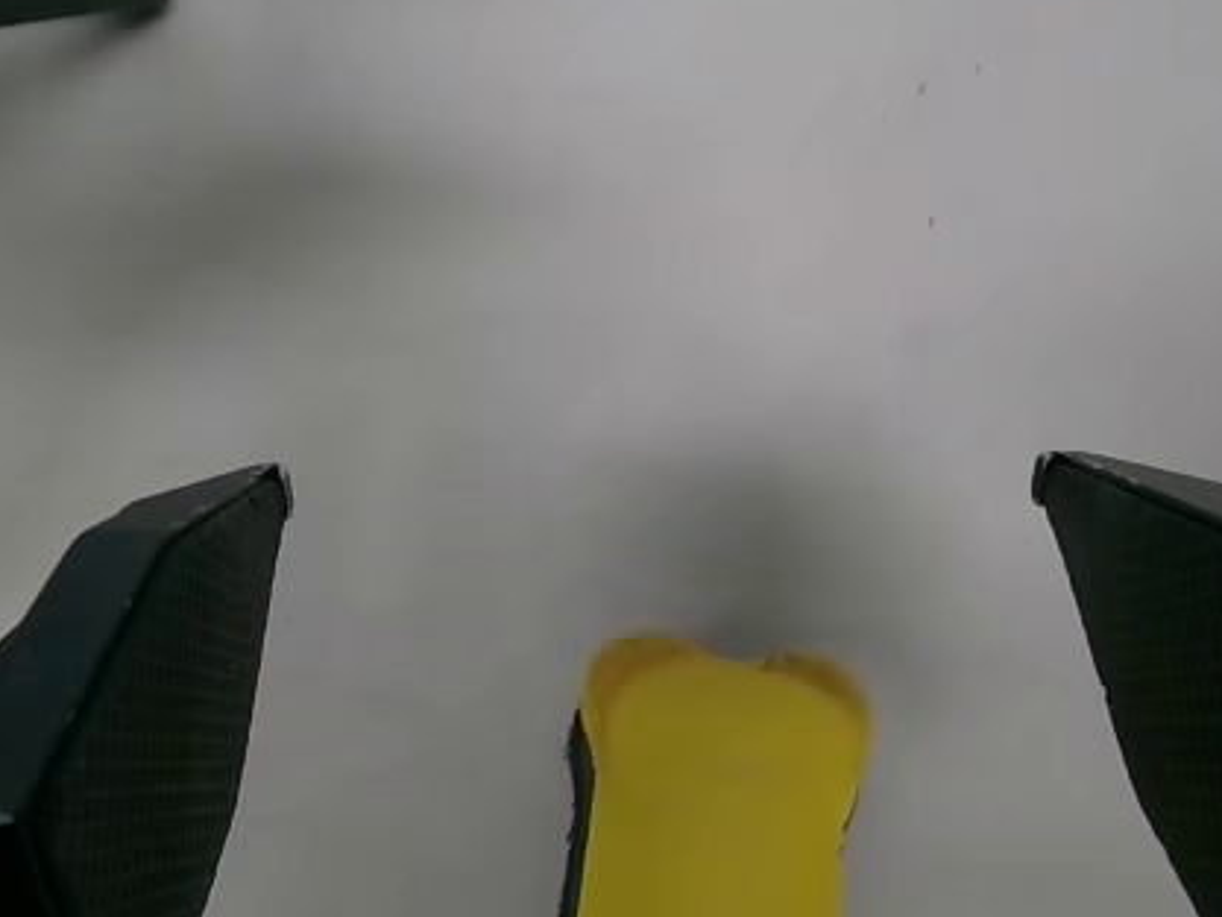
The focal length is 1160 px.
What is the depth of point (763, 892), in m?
0.127
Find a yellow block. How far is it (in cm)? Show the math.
Position in the image: (725, 763)
Opposite edges: (584, 868), (838, 886)
Size in the image = sqrt((838 - 584)**2 + (886 - 868)**2) = 255 px
Actual size ~ 2.8 cm
Distance from the camera = focal length * actual size / size in the image = 1160 * 2.8 / 255 = 12.7 cm
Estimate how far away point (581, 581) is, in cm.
15.9
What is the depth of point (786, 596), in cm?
15.6
